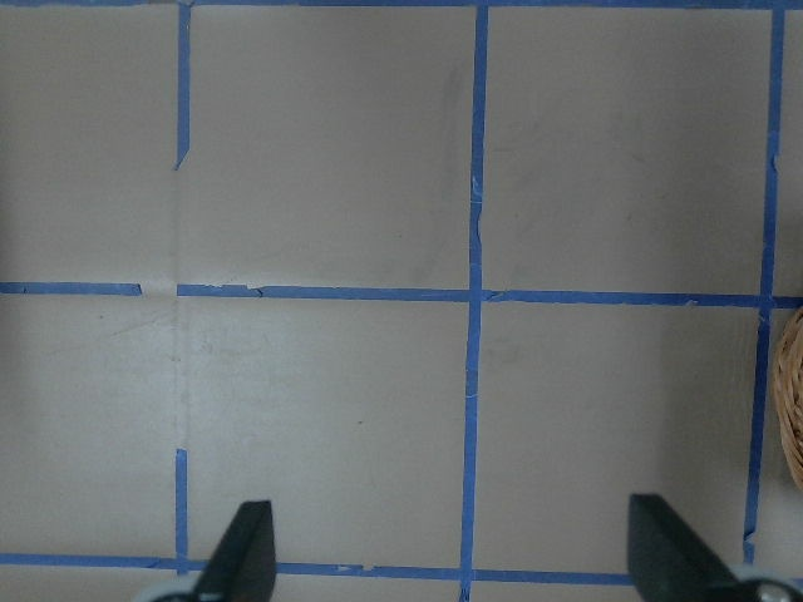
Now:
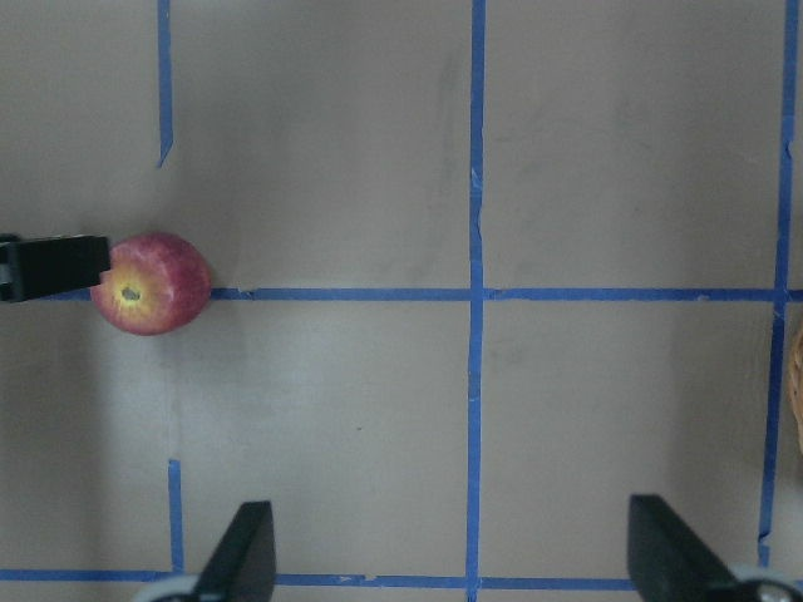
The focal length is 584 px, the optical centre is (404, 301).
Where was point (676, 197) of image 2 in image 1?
[667, 206]
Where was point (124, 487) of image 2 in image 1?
[133, 475]
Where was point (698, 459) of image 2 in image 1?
[686, 458]
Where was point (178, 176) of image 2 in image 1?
[193, 177]
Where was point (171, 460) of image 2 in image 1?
[178, 450]
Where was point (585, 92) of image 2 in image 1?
[581, 105]
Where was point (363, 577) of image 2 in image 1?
[361, 567]
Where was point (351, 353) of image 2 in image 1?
[354, 349]
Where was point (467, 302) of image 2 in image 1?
[466, 303]
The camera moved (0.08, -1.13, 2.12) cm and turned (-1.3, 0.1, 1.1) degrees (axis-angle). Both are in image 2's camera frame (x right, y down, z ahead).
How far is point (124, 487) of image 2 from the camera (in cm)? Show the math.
Same point in image 1: (133, 475)
Lens distortion: small
Without the rotation = (133, 475) rotated by (1.3, -0.1, -1.1) degrees = (137, 466)
Parallax in y = 466 − 487 = -21 px
Pixels from centre = 466 − 301 = 165 px
Depth = (focal length × move down − pixels from centre × move ahead) ÷ parallax = (584 × (-1.13) − 165 × 2.12) ÷ (-21) = (-659.92 − 349.8) ÷ (-21) = -1009.72 ÷ (-21) = 48.1 cm
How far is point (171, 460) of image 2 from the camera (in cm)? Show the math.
Same point in image 1: (178, 450)
Lens distortion: small
Without the rotation = (178, 450) rotated by (1.3, -0.1, -1.1) degrees = (181, 440)
Parallax in y = 440 − 460 = -20 px
Pixels from centre = 440 − 301 = 139 px
Depth = (focal length × move down − pixels from centre × move ahead) ÷ parallax = (584 × (-1.13) − 139 × 2.12) ÷ (-20) = (-659.92 − 294.68) ÷ (-20) = -954.6 ÷ (-20) = 47.7 cm
